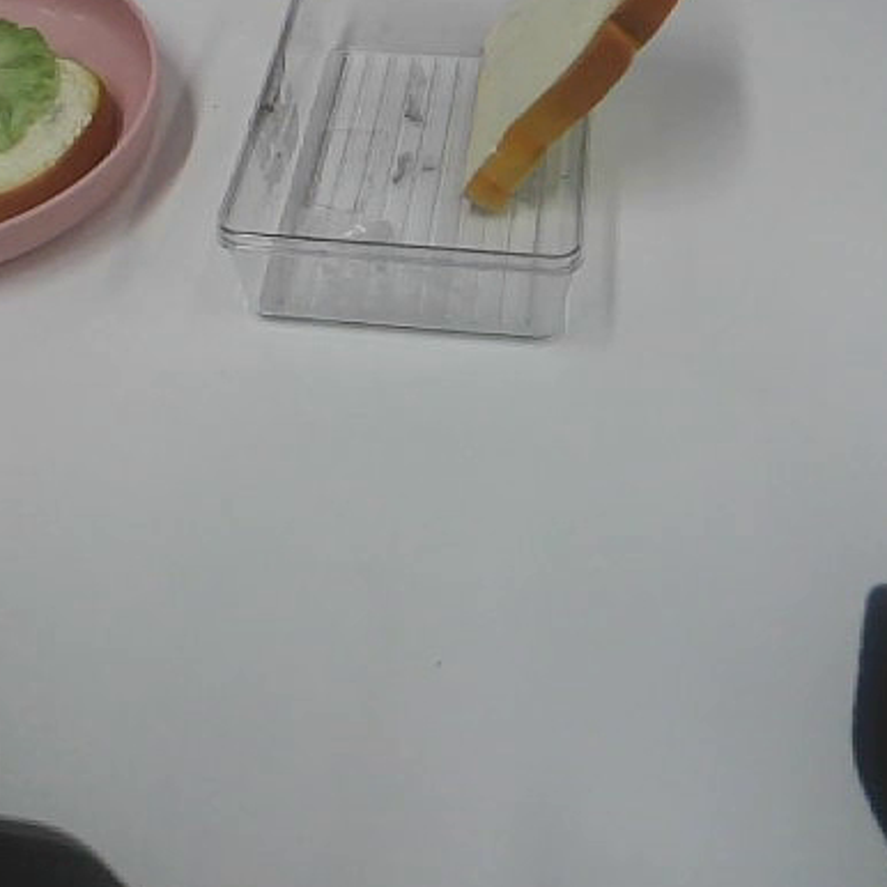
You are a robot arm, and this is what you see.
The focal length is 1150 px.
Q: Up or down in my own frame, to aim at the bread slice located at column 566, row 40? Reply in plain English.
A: In the picture, up.
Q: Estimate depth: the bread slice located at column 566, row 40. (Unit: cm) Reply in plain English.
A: About 43.0 cm.
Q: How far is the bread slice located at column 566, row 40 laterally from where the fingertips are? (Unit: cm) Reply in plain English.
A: For the bread slice located at column 566, row 40: 6.7 cm right.
